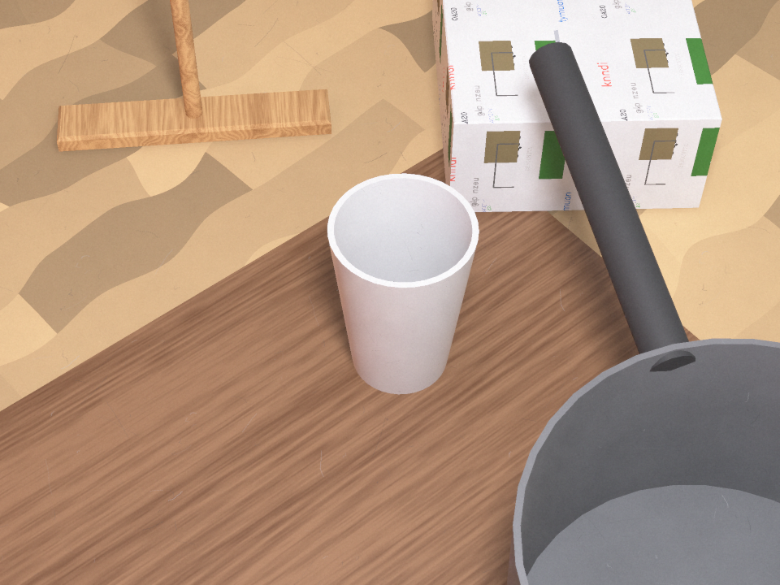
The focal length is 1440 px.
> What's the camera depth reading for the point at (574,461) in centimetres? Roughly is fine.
64
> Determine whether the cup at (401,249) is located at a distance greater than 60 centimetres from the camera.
Yes.
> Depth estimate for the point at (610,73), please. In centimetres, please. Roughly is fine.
79
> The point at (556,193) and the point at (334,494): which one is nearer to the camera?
point at (334,494)
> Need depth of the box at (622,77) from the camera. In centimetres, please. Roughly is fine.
78
